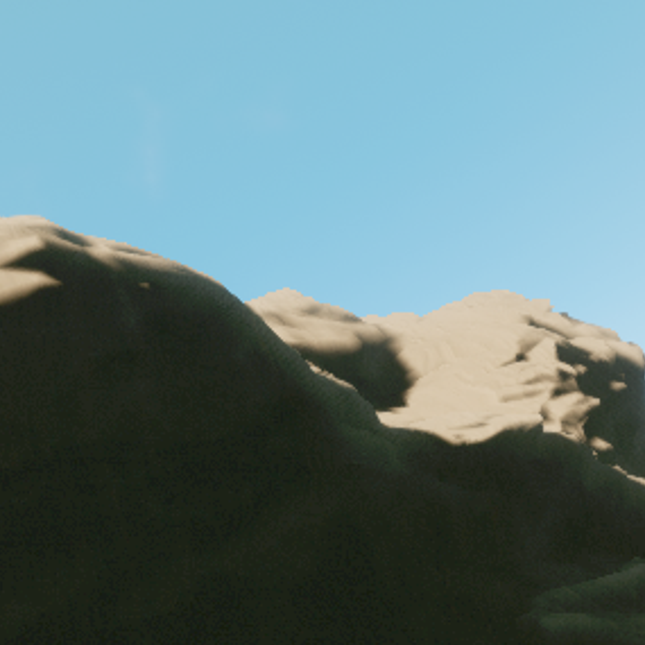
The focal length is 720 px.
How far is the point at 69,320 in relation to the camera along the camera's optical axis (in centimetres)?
3060

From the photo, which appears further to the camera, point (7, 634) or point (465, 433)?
point (465, 433)

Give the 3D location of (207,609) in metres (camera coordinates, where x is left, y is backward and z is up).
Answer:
(4.55, -27.49, -11.59)

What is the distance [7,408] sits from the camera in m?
27.1

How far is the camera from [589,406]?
6270 cm

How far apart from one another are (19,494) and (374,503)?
2021cm

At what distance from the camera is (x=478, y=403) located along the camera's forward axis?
63561 millimetres

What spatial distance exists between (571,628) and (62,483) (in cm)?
2269

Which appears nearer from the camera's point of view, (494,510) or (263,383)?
(263,383)

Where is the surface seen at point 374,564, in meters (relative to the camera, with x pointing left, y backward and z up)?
(-2.56, -35.41, -12.03)

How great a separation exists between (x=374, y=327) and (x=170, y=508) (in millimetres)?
51084

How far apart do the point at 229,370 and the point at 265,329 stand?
5.67m

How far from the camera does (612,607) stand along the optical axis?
122ft

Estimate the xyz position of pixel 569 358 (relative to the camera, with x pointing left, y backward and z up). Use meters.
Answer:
(-21.42, -70.93, -3.96)

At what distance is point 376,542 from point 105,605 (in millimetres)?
16402

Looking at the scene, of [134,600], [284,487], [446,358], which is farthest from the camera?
[446,358]

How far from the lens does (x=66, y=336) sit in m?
30.3

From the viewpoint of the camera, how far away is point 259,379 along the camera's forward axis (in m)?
38.2

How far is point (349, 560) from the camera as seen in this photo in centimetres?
3478

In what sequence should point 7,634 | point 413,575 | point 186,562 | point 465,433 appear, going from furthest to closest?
point 465,433
point 413,575
point 186,562
point 7,634

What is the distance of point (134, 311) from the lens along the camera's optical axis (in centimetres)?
3534

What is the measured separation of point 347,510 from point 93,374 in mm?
15080

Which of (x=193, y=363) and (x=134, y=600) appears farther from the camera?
(x=193, y=363)
